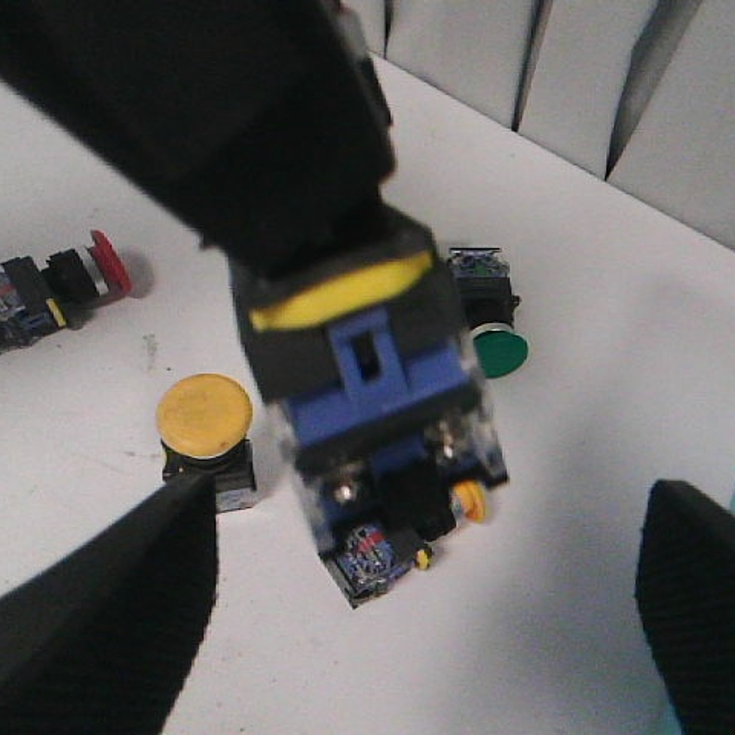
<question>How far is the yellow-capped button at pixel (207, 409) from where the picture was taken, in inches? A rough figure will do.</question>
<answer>13 in</answer>
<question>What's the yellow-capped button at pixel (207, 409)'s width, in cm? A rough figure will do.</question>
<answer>4 cm</answer>
